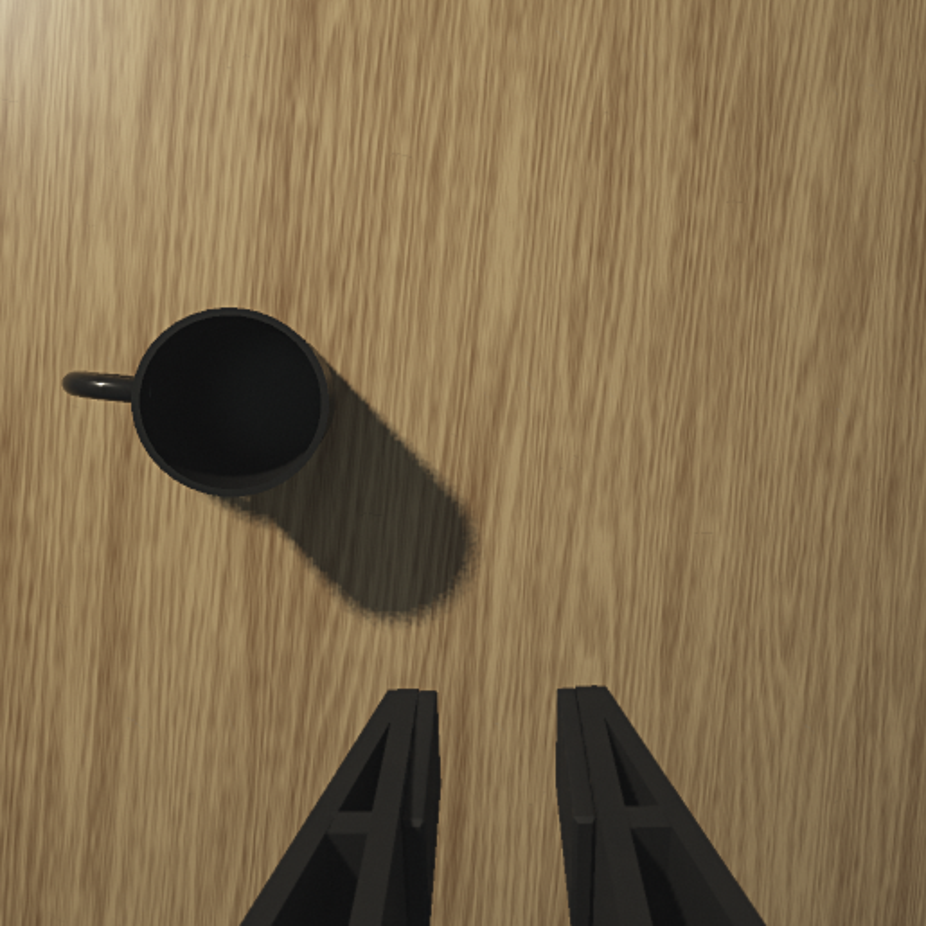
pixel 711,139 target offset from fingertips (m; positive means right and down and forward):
[+0.121, -0.084, +0.374]
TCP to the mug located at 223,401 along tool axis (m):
0.292
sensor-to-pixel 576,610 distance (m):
0.436
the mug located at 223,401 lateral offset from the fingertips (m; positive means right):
-0.133
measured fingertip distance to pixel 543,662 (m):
0.340
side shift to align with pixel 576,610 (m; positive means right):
+0.045
